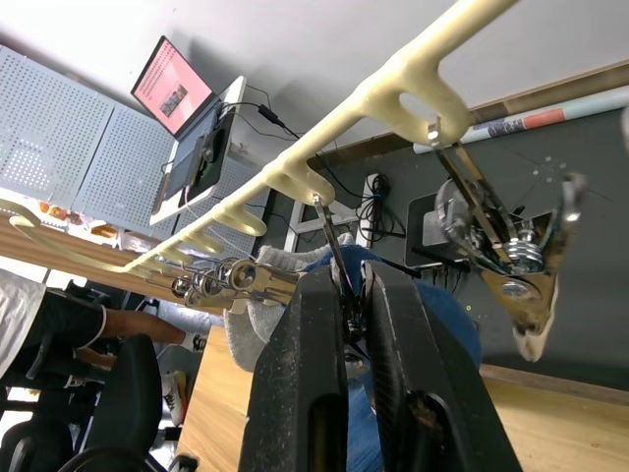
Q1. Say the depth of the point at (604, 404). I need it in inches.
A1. Roughly 9.0 inches

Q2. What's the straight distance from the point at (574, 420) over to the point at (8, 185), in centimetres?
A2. Roughly 173.4 centimetres

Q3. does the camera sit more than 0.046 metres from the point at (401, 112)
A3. Yes

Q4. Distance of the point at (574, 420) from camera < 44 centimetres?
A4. Yes

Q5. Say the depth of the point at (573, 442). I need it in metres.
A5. Roughly 0.232 metres

